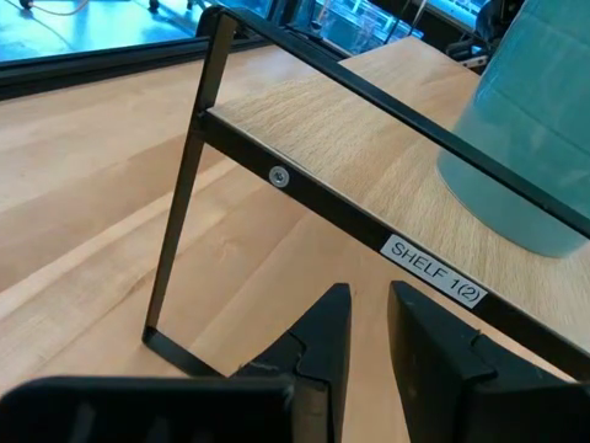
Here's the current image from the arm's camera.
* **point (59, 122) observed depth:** 0.323 metres
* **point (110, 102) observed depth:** 0.369 metres
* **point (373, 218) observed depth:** 0.127 metres
